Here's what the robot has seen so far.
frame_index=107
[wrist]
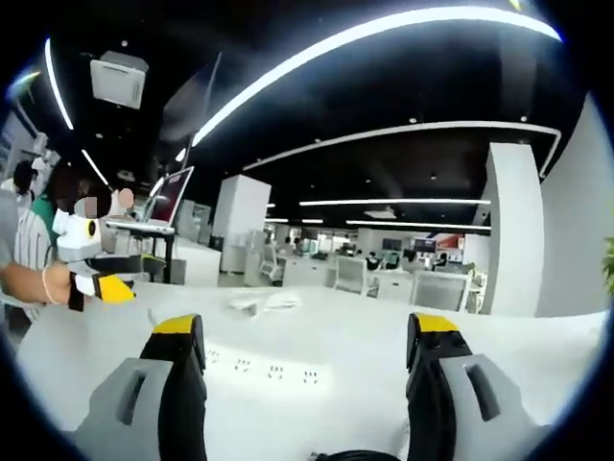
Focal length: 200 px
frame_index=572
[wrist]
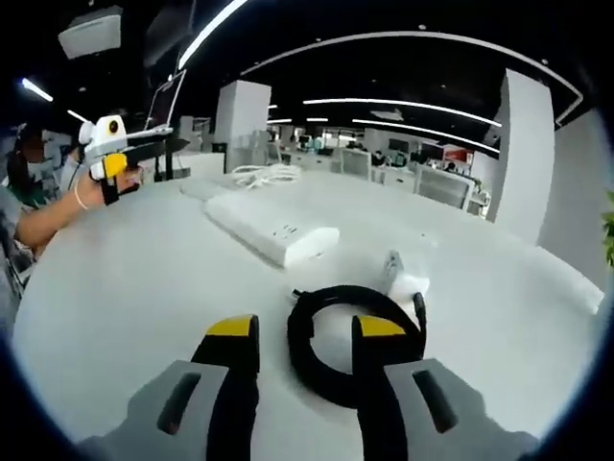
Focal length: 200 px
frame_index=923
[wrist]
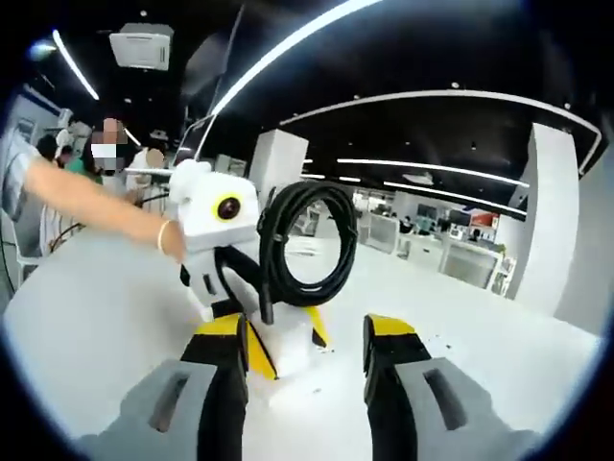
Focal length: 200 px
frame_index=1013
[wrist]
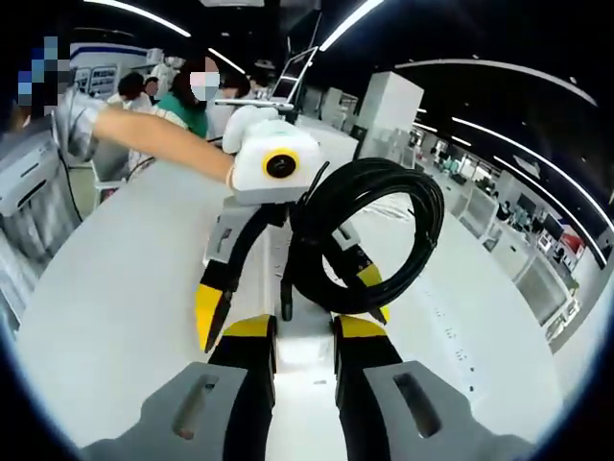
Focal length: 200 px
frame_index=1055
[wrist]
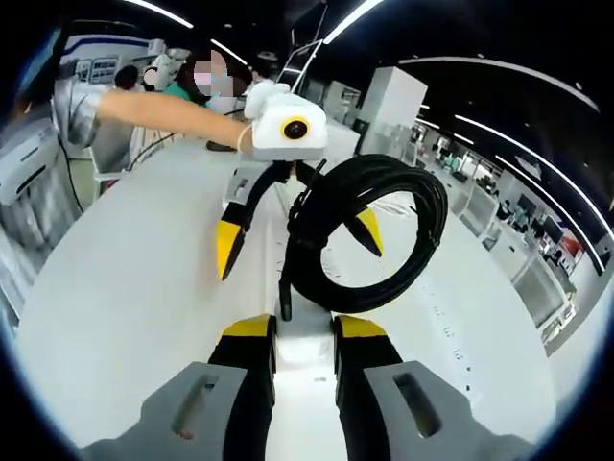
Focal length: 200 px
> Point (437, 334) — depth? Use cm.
21.9 cm
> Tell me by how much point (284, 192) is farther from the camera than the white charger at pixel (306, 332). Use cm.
31.4 cm
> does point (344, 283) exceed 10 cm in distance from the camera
yes
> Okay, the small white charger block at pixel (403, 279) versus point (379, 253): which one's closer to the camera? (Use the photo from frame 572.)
the small white charger block at pixel (403, 279)
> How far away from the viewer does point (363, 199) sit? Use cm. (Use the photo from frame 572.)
54.2 cm
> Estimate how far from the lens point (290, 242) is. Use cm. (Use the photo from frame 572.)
20.2 cm
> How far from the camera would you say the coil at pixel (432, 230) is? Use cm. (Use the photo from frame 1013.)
10.5 cm
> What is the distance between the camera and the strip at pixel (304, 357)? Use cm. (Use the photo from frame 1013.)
10.9 cm
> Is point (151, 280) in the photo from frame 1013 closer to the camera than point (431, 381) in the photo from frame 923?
no
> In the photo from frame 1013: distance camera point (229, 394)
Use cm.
4.6 cm
